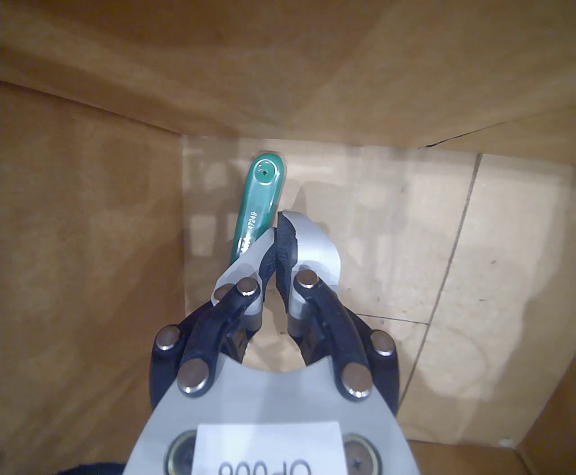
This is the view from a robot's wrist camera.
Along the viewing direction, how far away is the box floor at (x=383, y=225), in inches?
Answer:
roughly 5.0 in
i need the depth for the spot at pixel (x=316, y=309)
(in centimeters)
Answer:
roughly 7.8 cm
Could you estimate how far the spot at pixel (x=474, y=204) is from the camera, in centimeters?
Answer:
roughly 11.4 cm
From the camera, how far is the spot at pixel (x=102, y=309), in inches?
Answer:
roughly 4.0 in
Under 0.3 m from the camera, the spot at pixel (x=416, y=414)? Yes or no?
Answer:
yes
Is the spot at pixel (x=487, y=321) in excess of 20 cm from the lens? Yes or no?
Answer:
no
